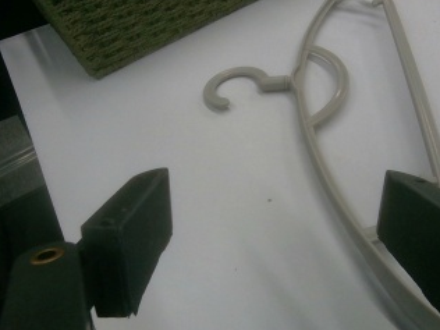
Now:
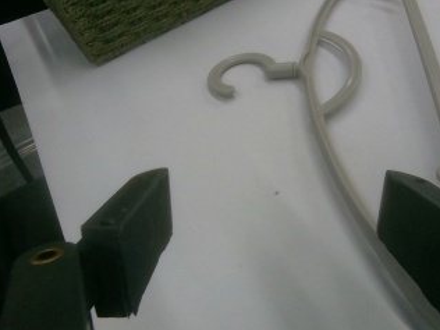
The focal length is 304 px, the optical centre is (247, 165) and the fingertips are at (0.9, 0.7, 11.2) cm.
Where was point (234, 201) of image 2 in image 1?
[229, 207]
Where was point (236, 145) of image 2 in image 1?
[230, 155]
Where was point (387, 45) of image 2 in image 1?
[373, 59]
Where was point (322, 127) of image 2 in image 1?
[312, 137]
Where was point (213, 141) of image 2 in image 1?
[209, 151]
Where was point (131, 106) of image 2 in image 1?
[130, 117]
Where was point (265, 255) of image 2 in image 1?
[259, 259]
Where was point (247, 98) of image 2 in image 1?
[241, 110]
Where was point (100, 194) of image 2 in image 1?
[100, 200]
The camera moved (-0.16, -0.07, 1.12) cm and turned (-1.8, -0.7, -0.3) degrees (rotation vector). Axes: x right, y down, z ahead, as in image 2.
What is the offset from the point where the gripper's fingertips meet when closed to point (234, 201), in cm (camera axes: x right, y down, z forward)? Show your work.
Same point in image 1: (229, 207)
Lens distortion: small
Without the rotation = (229, 207) rotated by (1.8, 0.7, 0.3) degrees = (233, 197)
Parallax in y = 197 - 201 = -4 px, too small to triangulate
Depth ≈ 20.6 cm
Right of the camera = (x - centre x) * depth / focal length = (234 - 247) * 20.6 / 304 = -0.9 cm
Down from the camera = (y - centre y) * depth / focal length = (201 - 165) * 20.6 / 304 = 2.4 cm
From the fingertips = (right, down, depth) - fingertips = (-0.9, 2.4, 20.6) - (0.9, 0.7, 11.2) = (-1.8, 1.7, 9.4) cm
Between the fingers? no
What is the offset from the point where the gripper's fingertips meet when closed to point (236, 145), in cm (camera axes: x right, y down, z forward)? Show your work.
Same point in image 1: (230, 155)
Lens distortion: small
Without the rotation = (230, 155) rotated by (1.8, 0.7, 0.3) degrees = (234, 145)
Parallax in x = 234 - 236 = -2 px, too small to triangulate
Depth ≈ 23.4 cm
Right of the camera = (x - centre x) * depth / focal length = (236 - 247) * 23.4 / 304 = -0.8 cm
Down from the camera = (y - centre y) * depth / focal length = (145 - 165) * 23.4 / 304 = -1.5 cm
From the fingertips = (right, down, depth) - fingertips = (-0.8, -1.5, 23.4) - (0.9, 0.7, 11.2) = (-1.7, -2.2, 12.2) cm
Between the fingers? no
